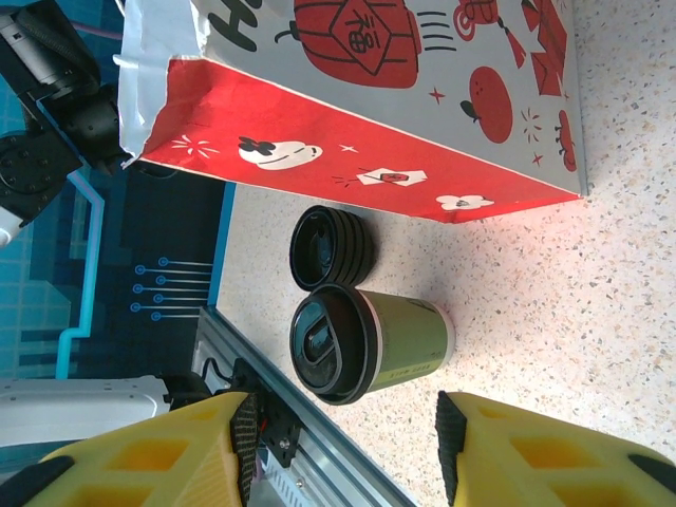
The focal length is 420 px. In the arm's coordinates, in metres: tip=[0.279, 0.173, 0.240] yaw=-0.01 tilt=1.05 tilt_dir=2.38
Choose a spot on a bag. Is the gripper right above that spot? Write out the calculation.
Bag: at (350, 158)
Spot straight below the gripper: (666, 358)
Error right in the image: about -0.074 m
Error up in the image: about 0.101 m
Image right, in the arm's axes = (cos(yaw), sin(yaw)) = (cos(-0.01), sin(-0.01)) = (1.000, -0.010)
Image up, in the arm's axes = (-sin(yaw), cos(yaw)) = (0.010, 1.000)
Move = error right * image right + error up * image up = -0.074 * (1.000, -0.010) + 0.101 * (0.010, 1.000) = (-0.073, 0.102) m
New position = tip + move = (0.279, 0.173) + (-0.073, 0.102) = (0.206, 0.275) m
Length of the move = sqrt((-0.073)^2 + 0.102^2) = 0.125 m
Lined up (within 0.02 m)? 0.125 >= 0.02, so no
